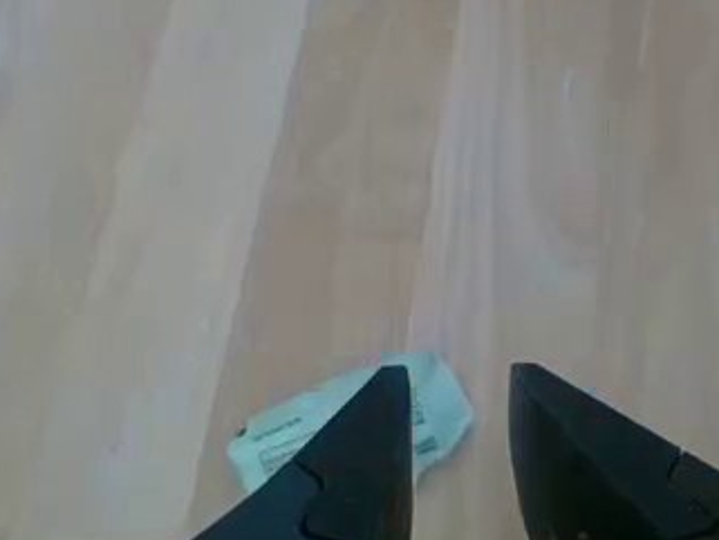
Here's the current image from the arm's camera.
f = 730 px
Seen from the camera, the point at <648, 249> lies at a depth of 0.182 metres.
The point at <83, 126> lies at roughly 0.231 metres from the camera.
The distance between the lens and the point at <397, 317> is 0.189 metres.
Relative to the camera, the point at <426, 99> sits at a depth of 0.210 metres.
